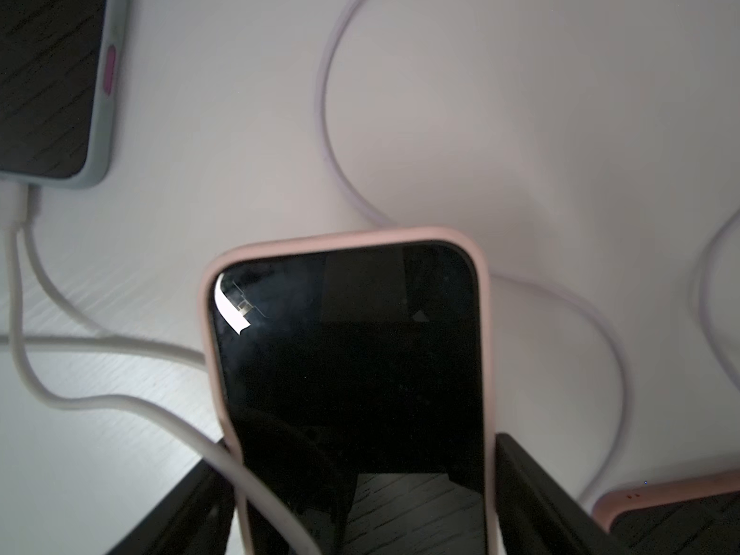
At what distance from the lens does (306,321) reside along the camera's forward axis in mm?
90

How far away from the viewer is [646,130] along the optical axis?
0.574 feet

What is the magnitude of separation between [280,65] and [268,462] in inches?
6.47

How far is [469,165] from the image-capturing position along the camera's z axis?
0.167 metres

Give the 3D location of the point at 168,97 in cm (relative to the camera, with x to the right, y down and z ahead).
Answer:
(-9.9, -8.2, 15.5)

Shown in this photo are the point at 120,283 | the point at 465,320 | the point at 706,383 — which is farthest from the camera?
the point at 706,383

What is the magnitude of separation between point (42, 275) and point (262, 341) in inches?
5.49

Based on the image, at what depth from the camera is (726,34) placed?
0.179 m

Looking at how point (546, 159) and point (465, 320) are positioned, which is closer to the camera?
point (465, 320)

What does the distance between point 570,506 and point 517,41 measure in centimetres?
19.5

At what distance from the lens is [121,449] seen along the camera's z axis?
0.497 ft

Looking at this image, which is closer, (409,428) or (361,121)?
(409,428)

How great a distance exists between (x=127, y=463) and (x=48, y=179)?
0.422ft

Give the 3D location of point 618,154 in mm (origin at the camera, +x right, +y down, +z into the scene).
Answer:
(135, -62, 173)

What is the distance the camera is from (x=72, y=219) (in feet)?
0.494

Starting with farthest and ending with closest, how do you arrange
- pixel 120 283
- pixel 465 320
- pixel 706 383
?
1. pixel 706 383
2. pixel 120 283
3. pixel 465 320

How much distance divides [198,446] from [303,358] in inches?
1.38

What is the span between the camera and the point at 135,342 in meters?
0.153

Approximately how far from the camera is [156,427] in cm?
15.3

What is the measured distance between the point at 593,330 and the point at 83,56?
0.279 meters

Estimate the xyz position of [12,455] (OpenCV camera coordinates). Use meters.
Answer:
(-0.166, 0.078, 0.148)

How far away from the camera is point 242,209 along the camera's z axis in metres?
0.157

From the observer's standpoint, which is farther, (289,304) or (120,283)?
(120,283)
